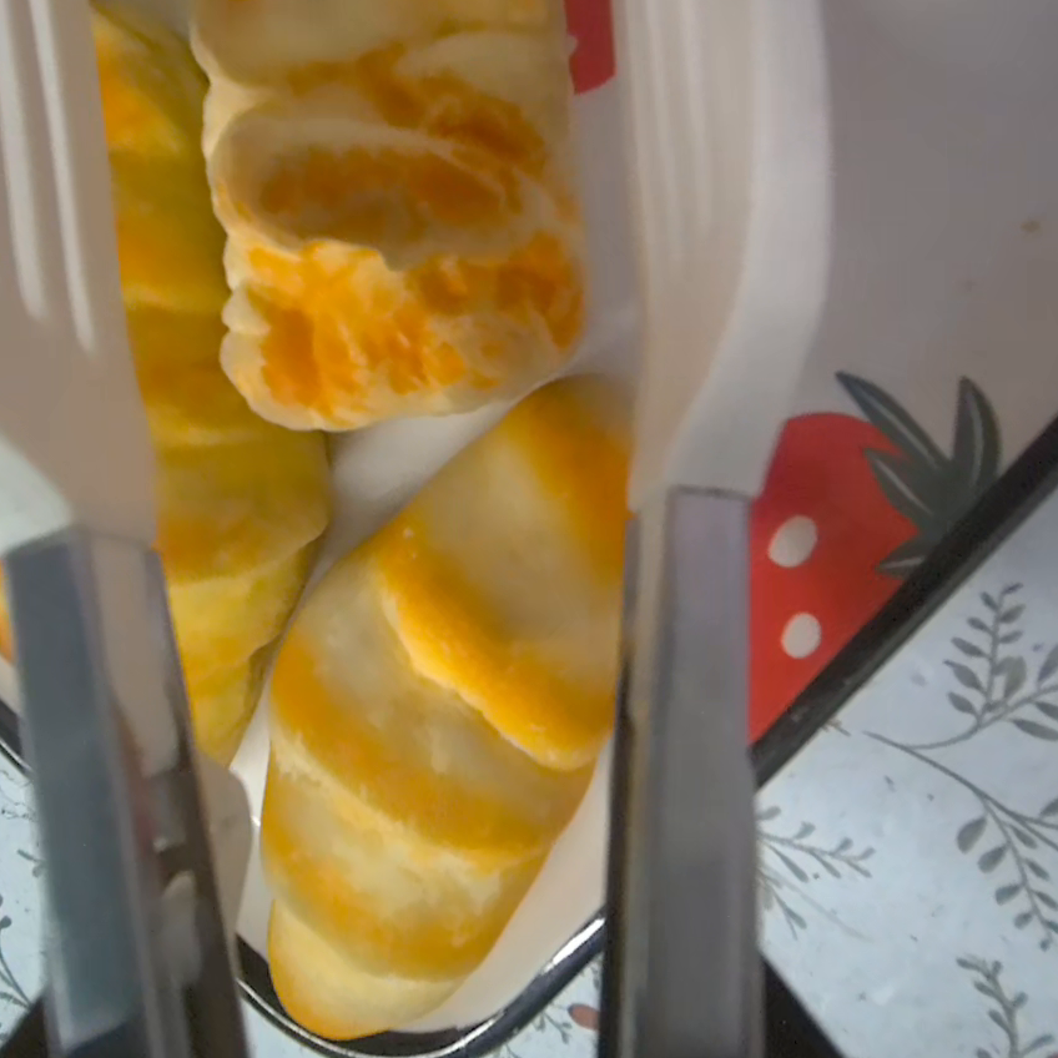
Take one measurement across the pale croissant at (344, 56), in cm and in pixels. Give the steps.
Actual size ≈ 5.2 cm
Opposite edges: (207, 74), (564, 28)
Apparent size = sqrt((564 - 207)^2 + (74 - 28)^2) = 360 px
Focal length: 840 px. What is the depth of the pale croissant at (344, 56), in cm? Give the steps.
Distance from the camera = focal length * actual size / apparent size = 840 * 5.2 / 360 = 12.1 cm
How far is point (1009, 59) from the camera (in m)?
0.129
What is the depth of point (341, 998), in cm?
15.4
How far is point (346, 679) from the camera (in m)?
0.139
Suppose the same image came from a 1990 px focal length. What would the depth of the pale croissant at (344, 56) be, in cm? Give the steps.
Distance from the camera = focal length * actual size / apparent size = 1990 * 5.2 / 360 = 28.7 cm
